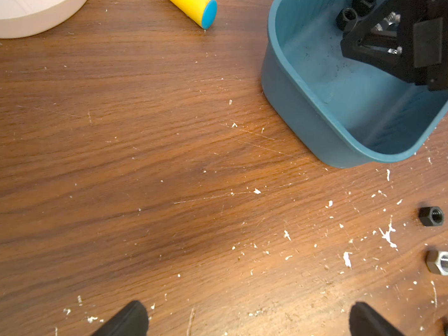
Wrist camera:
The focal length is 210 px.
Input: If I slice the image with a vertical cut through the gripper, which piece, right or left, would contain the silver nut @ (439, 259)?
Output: right
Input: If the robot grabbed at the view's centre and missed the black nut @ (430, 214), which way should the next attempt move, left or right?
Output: right
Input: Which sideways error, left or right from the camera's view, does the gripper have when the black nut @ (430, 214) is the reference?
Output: left
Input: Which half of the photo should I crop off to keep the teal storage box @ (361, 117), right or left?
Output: left
